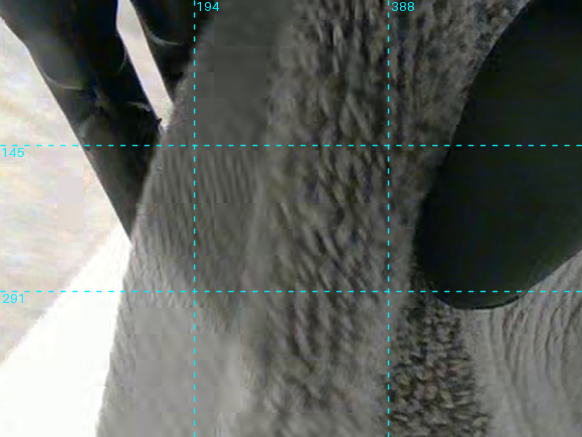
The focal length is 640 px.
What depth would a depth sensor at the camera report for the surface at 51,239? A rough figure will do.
627 mm.
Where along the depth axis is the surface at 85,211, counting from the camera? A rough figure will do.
About 637 mm from the camera.
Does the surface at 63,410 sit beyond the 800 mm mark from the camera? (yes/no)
No
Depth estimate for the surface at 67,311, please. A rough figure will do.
Roughly 595 mm.
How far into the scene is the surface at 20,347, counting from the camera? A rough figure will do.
Roughly 619 mm.
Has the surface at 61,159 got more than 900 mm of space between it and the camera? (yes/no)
No
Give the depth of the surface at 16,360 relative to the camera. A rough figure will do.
The surface at 16,360 sits about 602 mm away.
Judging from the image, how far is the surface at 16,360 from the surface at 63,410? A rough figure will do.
Roughly 160 mm in a straight line.
